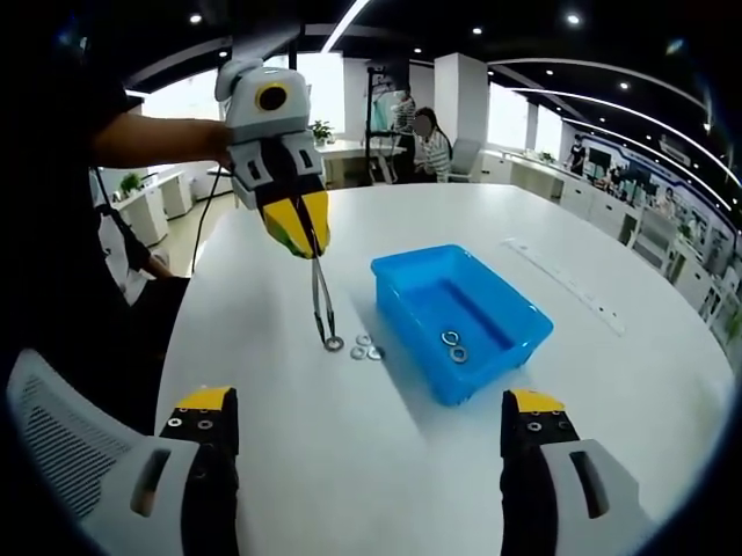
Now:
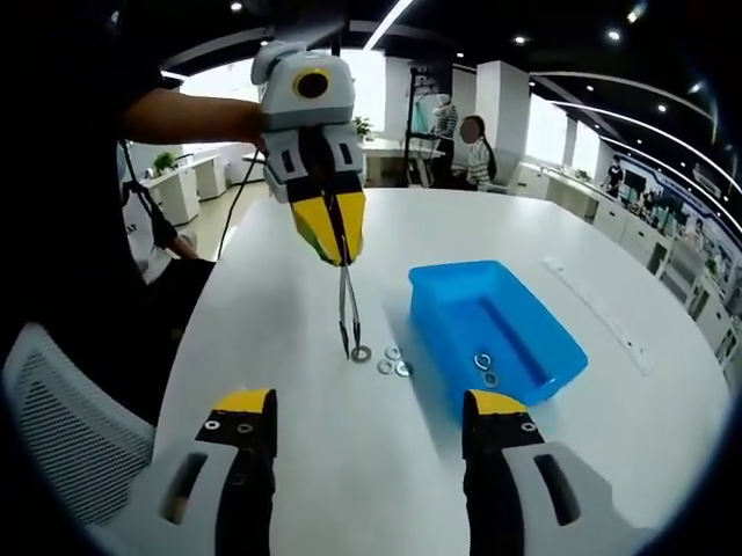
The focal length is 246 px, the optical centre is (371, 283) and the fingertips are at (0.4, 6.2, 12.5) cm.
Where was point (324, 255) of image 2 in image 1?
[295, 250]
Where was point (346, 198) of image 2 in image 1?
[310, 197]
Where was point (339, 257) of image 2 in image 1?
[310, 250]
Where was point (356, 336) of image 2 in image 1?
[330, 325]
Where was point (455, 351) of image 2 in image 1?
[421, 332]
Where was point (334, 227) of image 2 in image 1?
[303, 223]
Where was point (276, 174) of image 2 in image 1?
[244, 182]
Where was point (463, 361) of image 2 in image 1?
[430, 340]
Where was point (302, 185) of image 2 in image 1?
[269, 190]
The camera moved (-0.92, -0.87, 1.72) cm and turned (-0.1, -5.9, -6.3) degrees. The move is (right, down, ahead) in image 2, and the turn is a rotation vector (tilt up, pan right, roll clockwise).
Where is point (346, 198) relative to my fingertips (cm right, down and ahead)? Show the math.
Match in image 1: (310, 197)
Lens distortion: small
Without the rotation = (310, 197) rotated by (0.1, 5.9, 6.3) degrees = (346, 193)
Disparity in y = 193 − 198 = -5 px, too small to triangulate
Estimated depth ≈ 15.8 cm
Right of the camera ≈ -1.7 cm
Down from the camera ≈ -5.7 cm
From the fingertips = (right, down, depth) − fingertips = (-1.7, -5.7, 15.8) − (0.4, 6.2, 12.5) = (-2.1, -11.9, 3.3) cm
Between the fingers? no
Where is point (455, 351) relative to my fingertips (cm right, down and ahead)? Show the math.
Match in image 1: (421, 332)
Lens distortion: too large to triangulate
Estimated depth ≈ 17.3 cm
Right of the camera ≈ 6.3 cm
Down from the camera ≈ 5.1 cm
From the fingertips = (right, down, depth) − fingertips = (6.3, 5.1, 17.3) − (0.4, 6.2, 12.5) = (5.9, -1.1, 4.8) cm
Between the fingers? no
